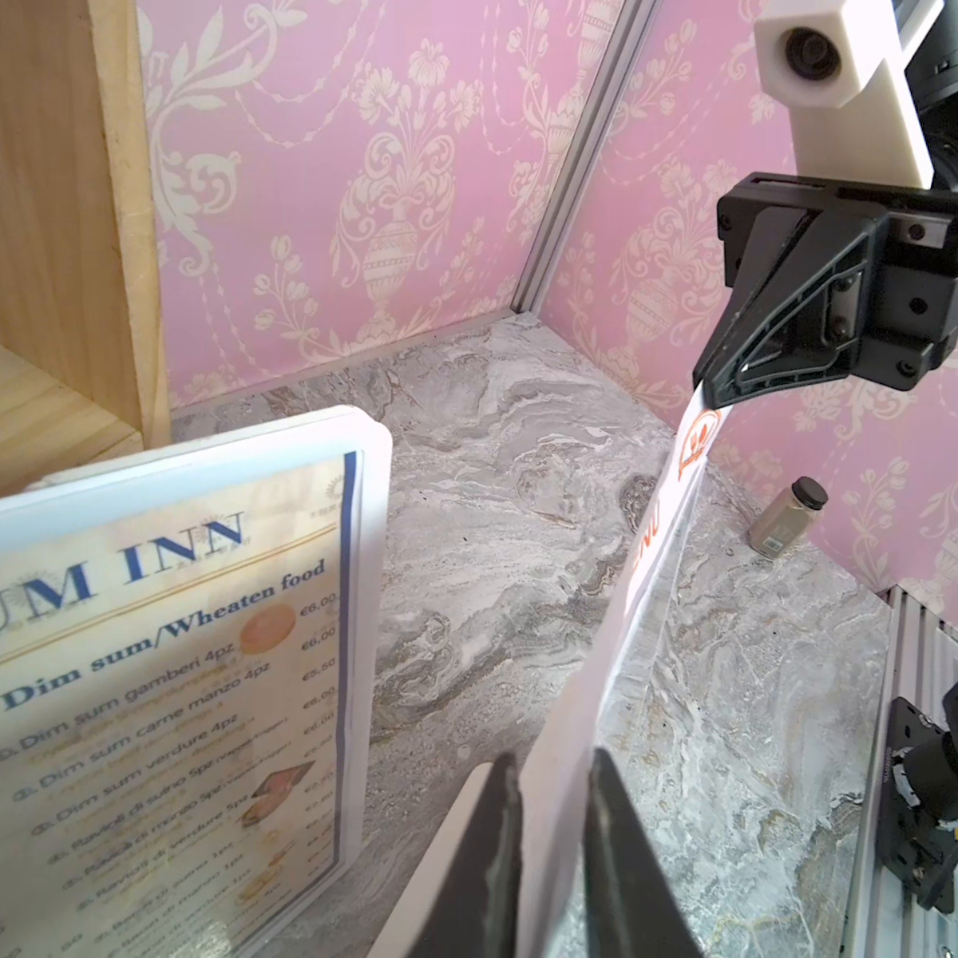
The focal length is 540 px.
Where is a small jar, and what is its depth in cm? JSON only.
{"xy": [786, 519], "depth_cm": 68.5}
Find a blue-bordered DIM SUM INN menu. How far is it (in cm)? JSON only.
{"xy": [81, 665], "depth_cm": 14.2}
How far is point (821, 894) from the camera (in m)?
0.444
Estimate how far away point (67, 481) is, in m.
0.121
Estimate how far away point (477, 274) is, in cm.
81.2
